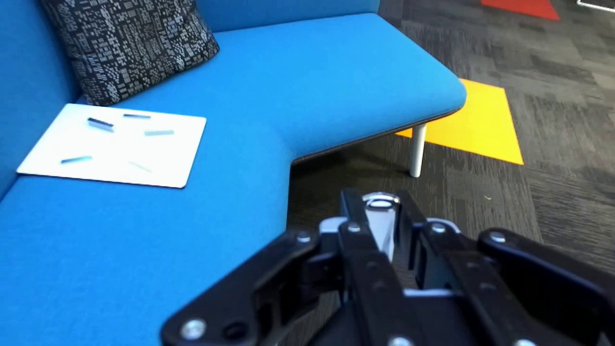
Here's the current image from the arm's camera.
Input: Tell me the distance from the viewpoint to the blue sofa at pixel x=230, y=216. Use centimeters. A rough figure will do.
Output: Approximately 64 cm.
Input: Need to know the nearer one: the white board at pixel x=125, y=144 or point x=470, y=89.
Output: The white board at pixel x=125, y=144.
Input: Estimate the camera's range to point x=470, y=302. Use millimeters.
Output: Approximately 85 mm.
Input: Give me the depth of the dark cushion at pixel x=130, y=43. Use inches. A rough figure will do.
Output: Approximately 30 in.
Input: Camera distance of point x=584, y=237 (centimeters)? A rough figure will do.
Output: Approximately 126 cm.
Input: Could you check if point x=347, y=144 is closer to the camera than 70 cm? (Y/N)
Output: N.
